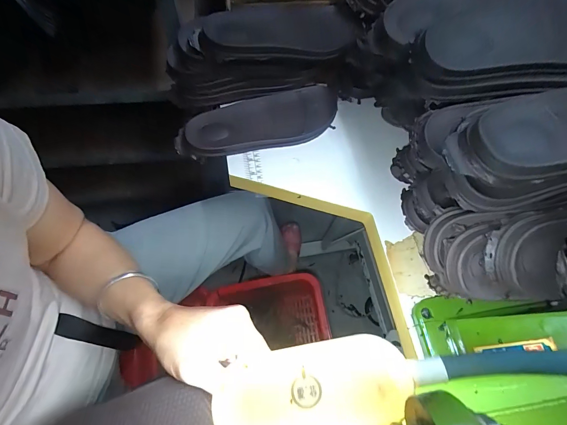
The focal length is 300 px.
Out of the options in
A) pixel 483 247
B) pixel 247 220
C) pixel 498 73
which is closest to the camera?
pixel 483 247

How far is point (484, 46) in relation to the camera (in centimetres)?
36.8

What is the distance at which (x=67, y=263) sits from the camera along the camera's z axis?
350 mm

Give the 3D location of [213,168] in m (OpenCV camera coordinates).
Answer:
(-0.198, -0.126, 0.864)

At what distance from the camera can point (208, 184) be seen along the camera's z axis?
0.926 meters

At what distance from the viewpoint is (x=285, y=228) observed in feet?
3.610

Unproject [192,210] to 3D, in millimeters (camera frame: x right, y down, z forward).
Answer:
(-188, -4, 625)

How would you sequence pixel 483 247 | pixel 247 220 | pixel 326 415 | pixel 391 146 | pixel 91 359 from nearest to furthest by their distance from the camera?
pixel 326 415 → pixel 483 247 → pixel 91 359 → pixel 391 146 → pixel 247 220

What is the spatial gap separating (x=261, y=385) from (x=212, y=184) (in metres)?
0.835

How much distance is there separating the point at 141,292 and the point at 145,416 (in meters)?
0.107

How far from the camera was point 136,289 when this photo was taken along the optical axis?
0.304 metres

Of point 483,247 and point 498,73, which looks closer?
point 483,247

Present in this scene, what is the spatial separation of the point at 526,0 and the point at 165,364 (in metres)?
0.538

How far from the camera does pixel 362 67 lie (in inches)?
20.73

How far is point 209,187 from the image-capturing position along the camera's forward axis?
0.934 metres

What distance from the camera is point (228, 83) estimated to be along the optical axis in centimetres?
49.9

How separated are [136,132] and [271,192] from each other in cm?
43.3

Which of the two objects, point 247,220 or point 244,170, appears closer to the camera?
point 244,170

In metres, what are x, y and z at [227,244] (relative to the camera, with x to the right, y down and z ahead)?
(-0.113, 0.065, 0.618)

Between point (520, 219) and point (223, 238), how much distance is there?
48.0 centimetres

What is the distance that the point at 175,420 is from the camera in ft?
0.847

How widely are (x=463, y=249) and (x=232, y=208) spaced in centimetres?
45.3

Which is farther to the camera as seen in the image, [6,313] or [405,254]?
[405,254]
